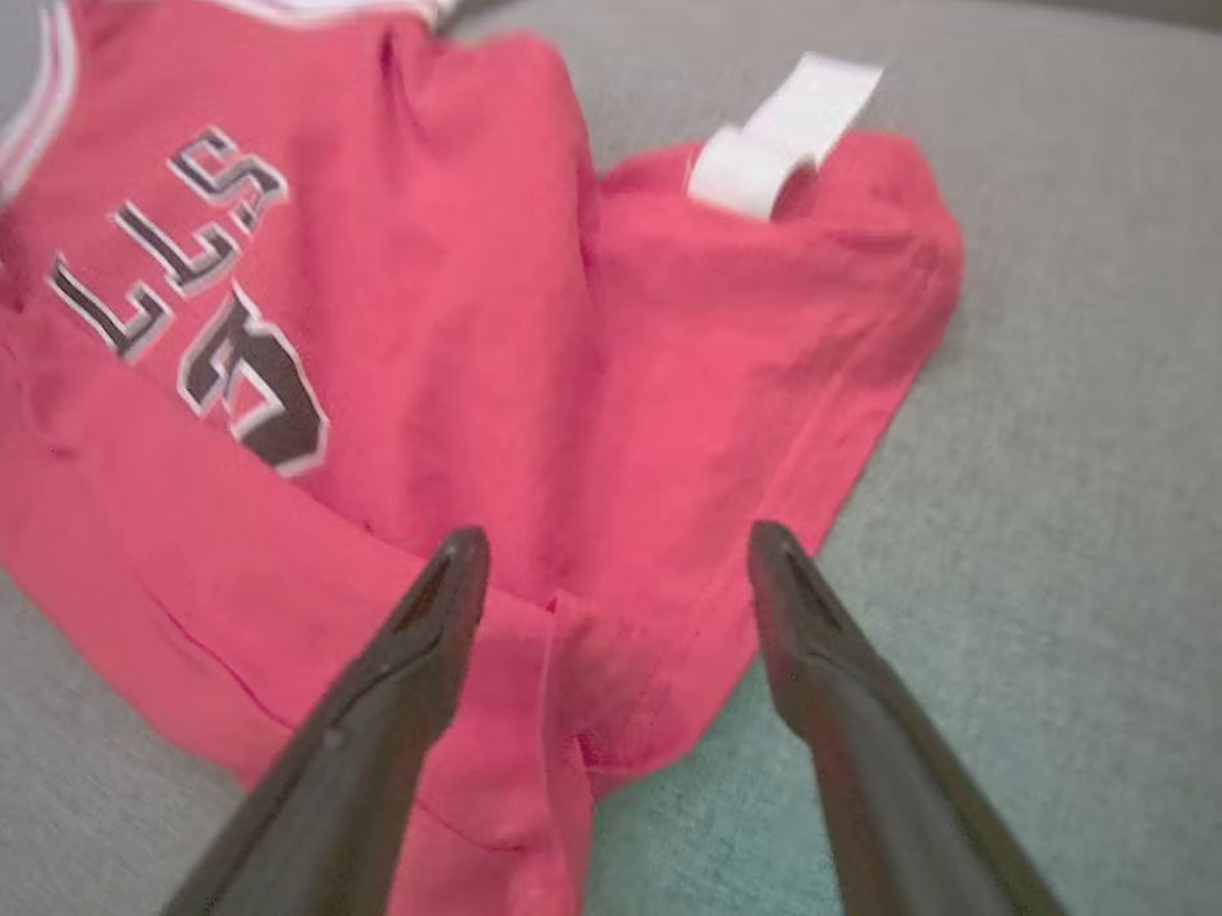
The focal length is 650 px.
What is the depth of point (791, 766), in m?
0.140
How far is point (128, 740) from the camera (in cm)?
17.4
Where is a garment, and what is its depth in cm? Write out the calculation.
Location: (269, 324)
Endpoints: (100, 671), (539, 43)
Size in the image = sqrt((539 - 100)^2 + (671 - 43)^2) = 766 px
Physical size ≈ 21.3 cm
Distance from the camera = focal length * physical size / size in the image = 650 * 21.3 / 766 = 18.1 cm
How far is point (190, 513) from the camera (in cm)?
16.5
